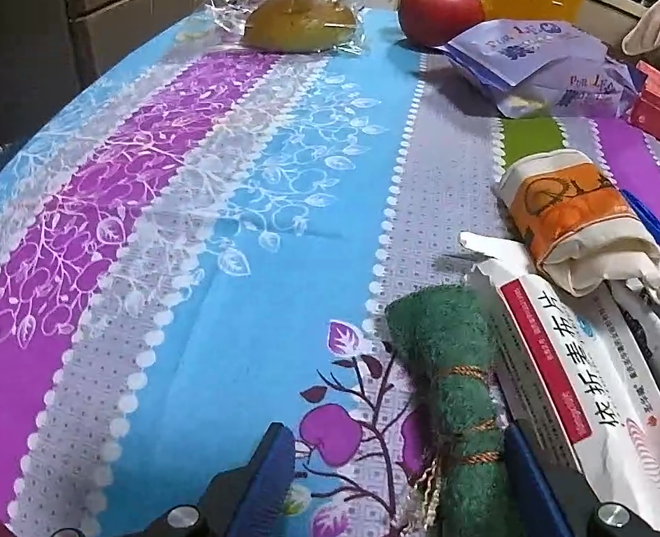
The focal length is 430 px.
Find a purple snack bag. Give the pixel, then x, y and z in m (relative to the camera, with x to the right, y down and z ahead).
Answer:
(543, 66), at (0.137, -0.144, 0.245)

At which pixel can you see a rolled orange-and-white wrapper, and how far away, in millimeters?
(578, 217), 138 millimeters

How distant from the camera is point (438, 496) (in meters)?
0.11

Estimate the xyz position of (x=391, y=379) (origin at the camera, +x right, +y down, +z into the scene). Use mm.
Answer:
(20, 36, 137)

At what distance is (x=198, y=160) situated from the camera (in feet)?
0.73

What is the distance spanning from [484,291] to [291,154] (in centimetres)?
12.8

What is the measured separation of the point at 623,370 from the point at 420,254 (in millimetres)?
93

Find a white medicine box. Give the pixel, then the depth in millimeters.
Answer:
[564, 371], 111 millimeters

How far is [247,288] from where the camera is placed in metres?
0.16

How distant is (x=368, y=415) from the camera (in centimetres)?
12.8

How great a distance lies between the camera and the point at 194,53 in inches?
13.68

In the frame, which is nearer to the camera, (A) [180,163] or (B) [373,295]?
(B) [373,295]

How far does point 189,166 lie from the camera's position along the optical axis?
0.22m

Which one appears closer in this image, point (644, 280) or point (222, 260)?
point (644, 280)

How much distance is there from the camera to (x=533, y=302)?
131 millimetres

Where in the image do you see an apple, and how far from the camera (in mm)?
[442,10], 315 mm

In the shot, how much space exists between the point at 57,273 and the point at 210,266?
0.08 metres

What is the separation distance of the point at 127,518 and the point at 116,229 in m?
0.13

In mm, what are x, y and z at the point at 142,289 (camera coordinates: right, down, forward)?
(-77, 6, 163)

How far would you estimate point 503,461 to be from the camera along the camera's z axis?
99mm

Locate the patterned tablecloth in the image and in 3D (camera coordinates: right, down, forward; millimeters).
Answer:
(173, 259), at (-67, -5, 173)

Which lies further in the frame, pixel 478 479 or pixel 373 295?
pixel 373 295
